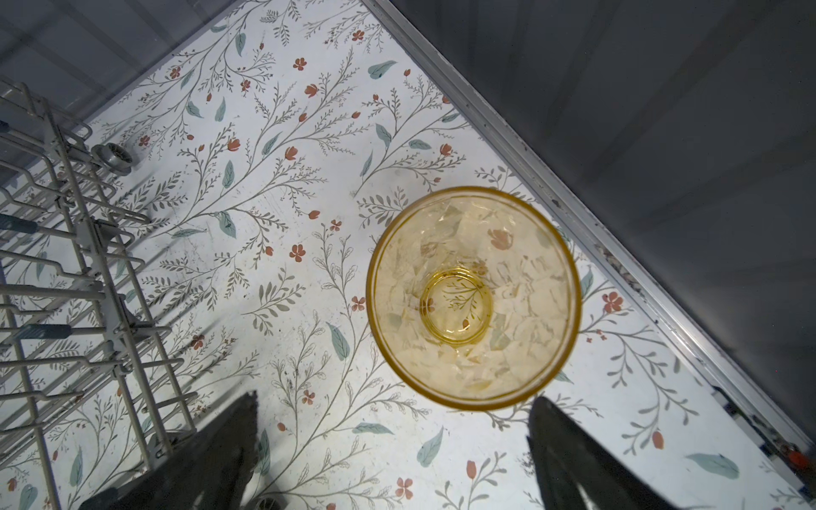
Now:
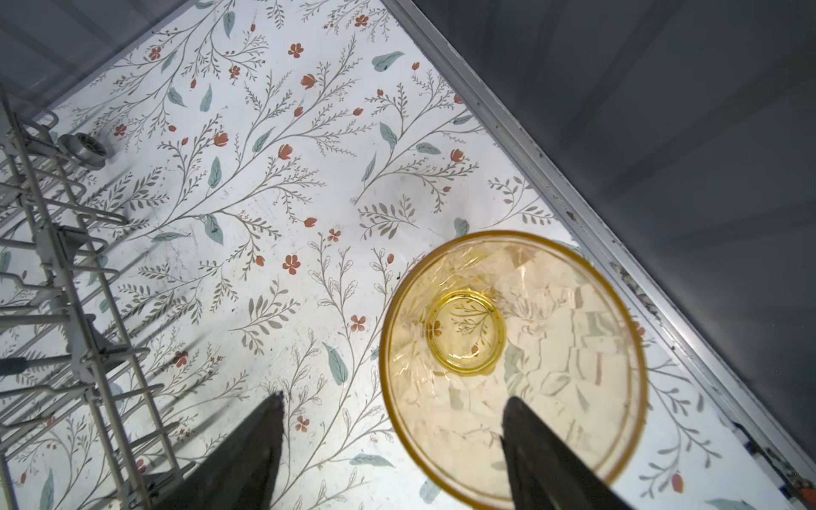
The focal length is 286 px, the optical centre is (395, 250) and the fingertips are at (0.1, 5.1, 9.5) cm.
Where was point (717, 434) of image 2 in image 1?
[693, 393]
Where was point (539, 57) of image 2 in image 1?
[516, 58]
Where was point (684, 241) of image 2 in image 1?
[656, 218]
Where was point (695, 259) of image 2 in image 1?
[668, 235]
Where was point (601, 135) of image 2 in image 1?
[575, 125]
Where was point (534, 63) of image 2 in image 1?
[512, 64]
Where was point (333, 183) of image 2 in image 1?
[335, 179]
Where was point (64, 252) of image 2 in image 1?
[100, 241]
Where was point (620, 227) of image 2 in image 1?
[601, 210]
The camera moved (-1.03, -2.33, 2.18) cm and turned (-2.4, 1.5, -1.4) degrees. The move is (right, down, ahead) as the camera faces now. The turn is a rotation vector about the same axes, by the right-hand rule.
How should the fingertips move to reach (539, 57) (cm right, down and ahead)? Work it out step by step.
In image 1: (516, 58)
Lens distortion: small, but non-square pixels can throw off triangulation
Estimated depth ≈ 22.3 cm
Right of the camera ≈ 11.3 cm
Down from the camera ≈ -14.1 cm
Offset = (right, down, depth) - fingertips = (11.3, -14.1, 22.3) - (0.1, 5.1, 9.5) = (11.2, -19.2, 12.8) cm
If I closed now, would that point be between the fingertips? no
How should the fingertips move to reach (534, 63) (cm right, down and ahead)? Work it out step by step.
In image 1: (512, 64)
Lens distortion: small
Corrected for the turn = (512, 64) rotated by (2.4, -1.5, 1.4) degrees = (511, 52)
Disparity in x = 511 - 534 = -23 px
Pixels from centre = 511 - 395 = 116 px
Depth = (focal length × move right - pixels from centre × move ahead) / disparity = (286 × (-1.03) - 116 × 2.18) / (-23) = (-294.58 - 252.88) / (-23) = -547.46 / (-23) = 23.8 cm
Right of the camera ≈ 11.6 cm
Down from the camera ≈ -14.6 cm
Offset = (right, down, depth) - fingertips = (11.6, -14.6, 23.8) - (0.1, 5.1, 9.5) = (11.5, -19.7, 14.3) cm
If I closed now, would that point be between the fingertips? no
